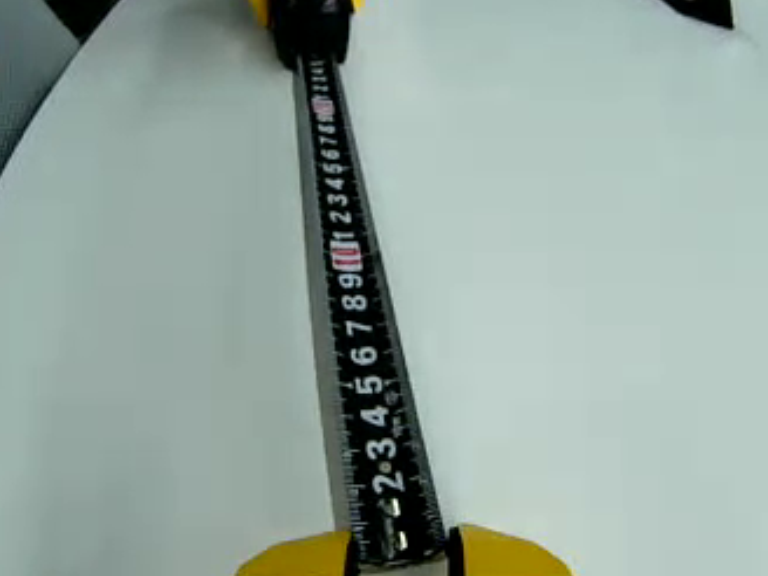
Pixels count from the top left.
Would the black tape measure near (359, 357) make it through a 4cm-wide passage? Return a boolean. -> True
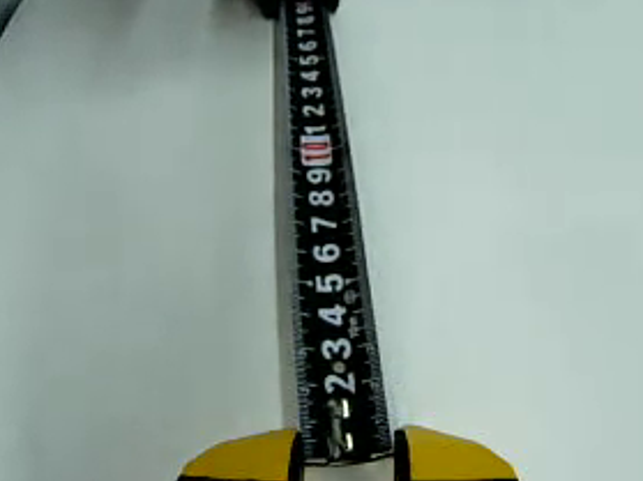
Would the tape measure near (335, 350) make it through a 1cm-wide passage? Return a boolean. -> False
